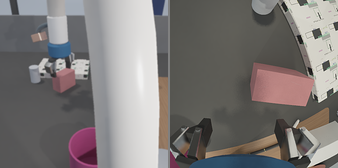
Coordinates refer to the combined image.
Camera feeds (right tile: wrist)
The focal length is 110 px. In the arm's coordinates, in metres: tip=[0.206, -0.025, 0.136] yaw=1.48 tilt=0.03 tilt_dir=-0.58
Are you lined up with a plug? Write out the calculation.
Plug: pixel (296, 123)
Where the gripper would land: (244, 93)
Gap right in the image: about 0.113 m
Gap up in the image: about -0.070 m
Image right, in the arm's axes = (cos(yaw), sin(yaw)) = (cos(1.48), sin(1.48)) = (0.091, 0.996)
Image up, in the arm's axes = (-sin(yaw), cos(yaw)) = (-0.996, 0.091)
Move = gap right * image right + gap up * image up = 0.113 * (0.091, 0.996) + (-0.070) * (-0.996, 0.091) = (0.080, 0.106) m
Target = tip + move = (0.206, -0.025) + (0.080, 0.106) = (0.286, 0.081) m
Distance to move = sqrt(0.080^2 + 0.106^2) = 0.133 m
Lined up (within 0.02 m)? 0.133 >= 0.02, so no
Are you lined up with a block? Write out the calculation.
Block: pixel (279, 85)
Where the gripper would land: (244, 93)
Gap right in the image: about 0.042 m
Gap up in the image: about 0.036 m
Image right, in the arm's axes = (cos(yaw), sin(yaw)) = (cos(1.48), sin(1.48)) = (0.091, 0.996)
Image up, in the arm's axes = (-sin(yaw), cos(yaw)) = (-0.996, 0.091)
Move = gap right * image right + gap up * image up = 0.042 * (0.091, 0.996) + 0.036 * (-0.996, 0.091) = (-0.032, 0.045) m
Target = tip + move = (0.206, -0.025) + (-0.032, 0.045) = (0.174, 0.020) m
Distance to move = sqrt((-0.032)^2 + 0.045^2) = 0.055 m
Lined up (within 0.02 m)? 0.055 >= 0.02, so no
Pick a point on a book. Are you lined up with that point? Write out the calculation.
Book: pixel (323, 42)
Where the gripper would land: (244, 93)
Gap right in the image: about 0.130 m
Gap up in the image: about 0.099 m
Image right, in the arm's axes = (cos(yaw), sin(yaw)) = (cos(1.48), sin(1.48)) = (0.091, 0.996)
Image up, in the arm's axes = (-sin(yaw), cos(yaw)) = (-0.996, 0.091)
Move = gap right * image right + gap up * image up = 0.130 * (0.091, 0.996) + 0.099 * (-0.996, 0.091) = (-0.087, 0.138) m
Target = tip + move = (0.206, -0.025) + (-0.087, 0.138) = (0.119, 0.113) m
Distance to move = sqrt((-0.087)^2 + 0.138^2) = 0.163 m
Lined up (within 0.02 m)? 0.163 >= 0.02, so no
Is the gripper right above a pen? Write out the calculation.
Pen: pixel (265, 149)
Where the gripper would land: (244, 93)
Gap right in the image: about 0.054 m
Gap up in the image: about -0.153 m
Image right, in the arm's axes = (cos(yaw), sin(yaw)) = (cos(1.48), sin(1.48)) = (0.091, 0.996)
Image up, in the arm's axes = (-sin(yaw), cos(yaw)) = (-0.996, 0.091)
Move = gap right * image right + gap up * image up = 0.054 * (0.091, 0.996) + (-0.153) * (-0.996, 0.091) = (0.157, 0.040) m
Target = tip + move = (0.206, -0.025) + (0.157, 0.040) = (0.363, 0.015) m
Distance to move = sqrt(0.157^2 + 0.040^2) = 0.162 m
Lined up (within 0.02 m)? 0.162 >= 0.02, so no
